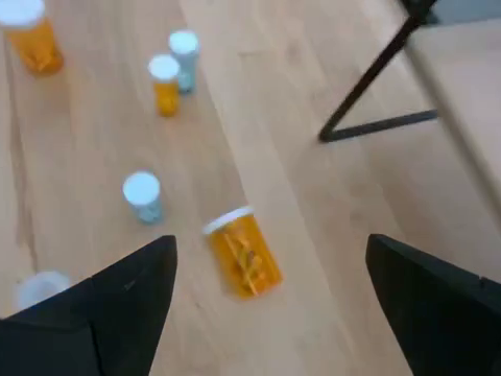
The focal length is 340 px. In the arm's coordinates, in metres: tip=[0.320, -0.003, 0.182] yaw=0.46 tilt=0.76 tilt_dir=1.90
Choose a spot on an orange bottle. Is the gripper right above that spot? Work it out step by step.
Orange bottle: pixel (18, 15)
Where the gripper would land: (222, 297)
Offset right in the picture ~ -0.184 m
Offset up in the picture ~ 0.217 m
Picture right, in the arm's axes = (cos(yaw), sin(yaw)) = (cos(0.46), sin(0.46)) = (0.896, 0.444)
Picture up, in the arm's axes = (-sin(yaw), cos(yaw)) = (-0.444, 0.896)
Move = offset right * picture right + offset up * picture up = -0.184 * (0.896, 0.444) + 0.217 * (-0.444, 0.896) = (-0.261, 0.113) m
New position = tip + move = (0.320, -0.003) + (-0.261, 0.113) = (0.059, 0.110) m
Distance to move = sqrt((-0.261)**2 + 0.113**2) = 0.284 m
Lined up (within 0.02 m)? 0.284 >= 0.02, so no
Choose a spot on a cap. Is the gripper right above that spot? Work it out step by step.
Cap: pixel (185, 45)
Where the gripper would land: (222, 297)
Offset right in the picture ~ -0.045 m
Offset up in the picture ~ 0.210 m
Picture right, in the arm's axes = (cos(yaw), sin(yaw)) = (cos(0.46), sin(0.46)) = (0.896, 0.444)
Picture up, in the arm's axes = (-sin(yaw), cos(yaw)) = (-0.444, 0.896)
Move = offset right * picture right + offset up * picture up = -0.045 * (0.896, 0.444) + 0.210 * (-0.444, 0.896) = (-0.134, 0.168) m
New position = tip + move = (0.320, -0.003) + (-0.134, 0.168) = (0.186, 0.165) m
Distance to move = sqrt((-0.134)**2 + 0.168**2) = 0.215 m
Lined up (within 0.02 m)? 0.215 >= 0.02, so no
